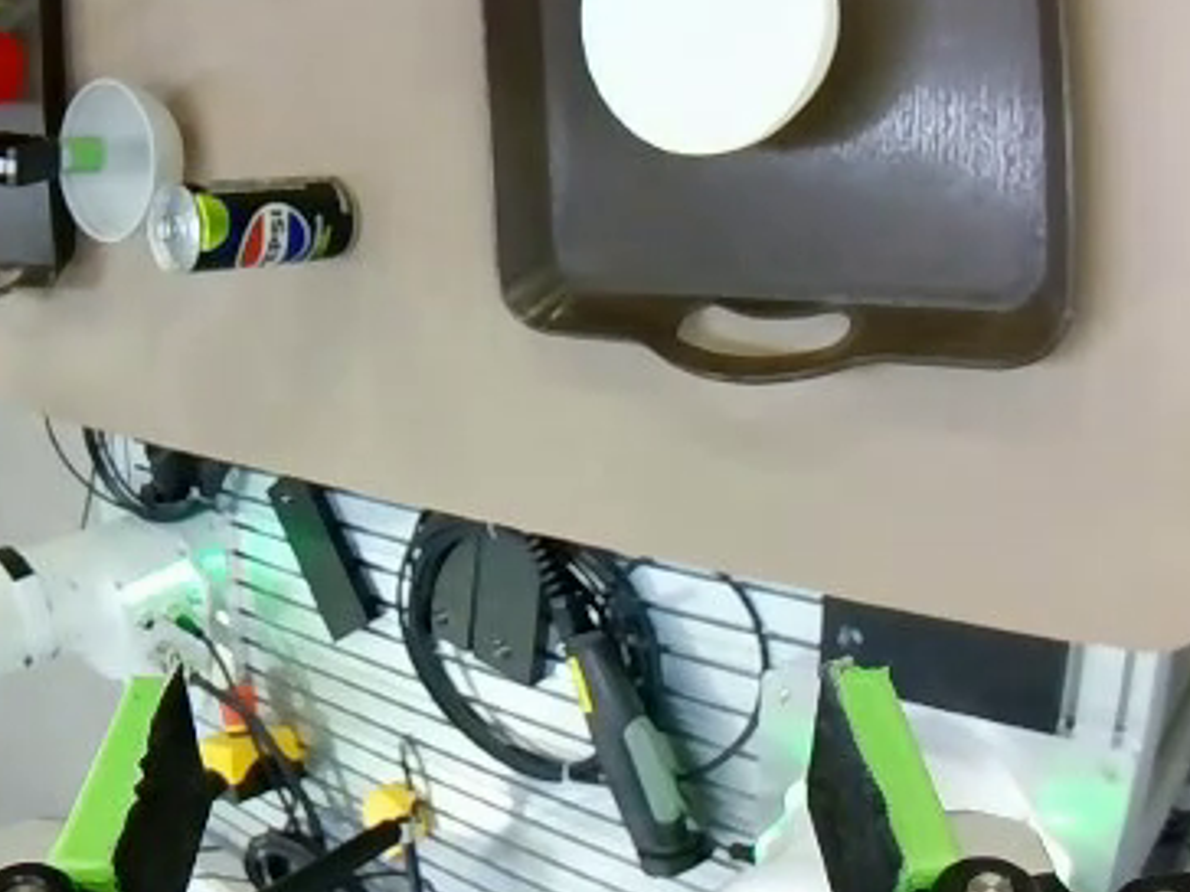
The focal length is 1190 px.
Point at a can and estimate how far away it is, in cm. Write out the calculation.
Pixel: (201, 223)
Endpoints: (250, 185), (253, 266)
Size in the image = √((253 − 250)² + (266 − 185)²) = 81 px
True size ≈ 4.5 cm
Depth = focal length × true size / size in the image = 1190 × 4.5 / 81 = 66.1 cm
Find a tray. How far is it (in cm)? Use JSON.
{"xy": [907, 214], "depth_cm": 46.8}
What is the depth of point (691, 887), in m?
0.80
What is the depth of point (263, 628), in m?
1.11
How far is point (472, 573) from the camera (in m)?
0.87
